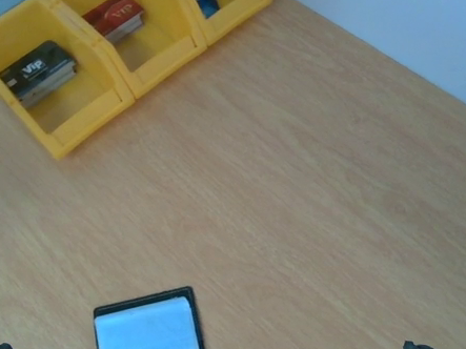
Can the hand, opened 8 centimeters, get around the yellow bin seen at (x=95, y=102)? No
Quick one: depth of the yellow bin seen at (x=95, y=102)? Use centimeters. 48.1
